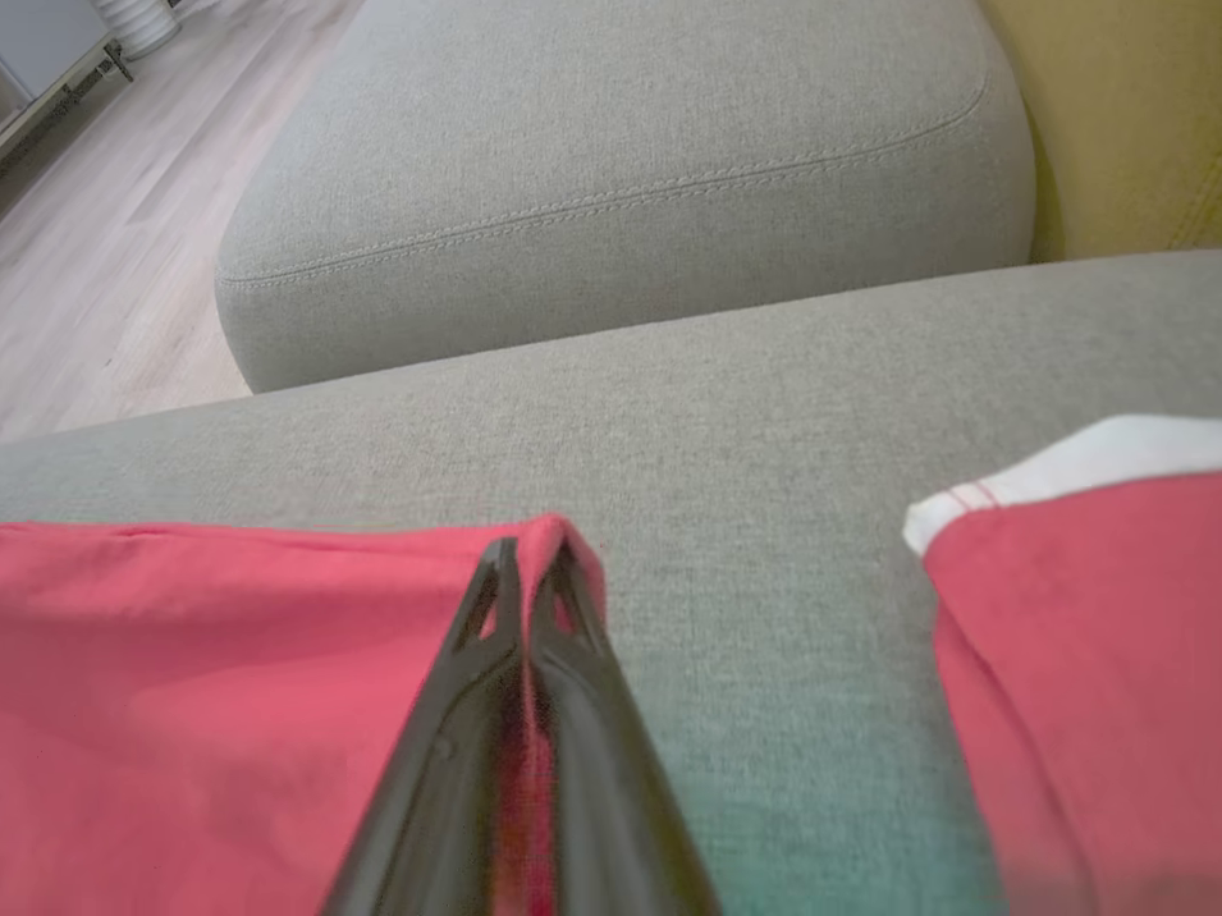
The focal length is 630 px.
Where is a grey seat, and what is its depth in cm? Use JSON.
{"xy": [566, 165], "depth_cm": 36.1}
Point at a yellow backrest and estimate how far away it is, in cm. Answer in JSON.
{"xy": [1180, 82], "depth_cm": 24.1}
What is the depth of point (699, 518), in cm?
17.8
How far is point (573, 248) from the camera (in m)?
0.366
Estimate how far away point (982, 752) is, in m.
0.091
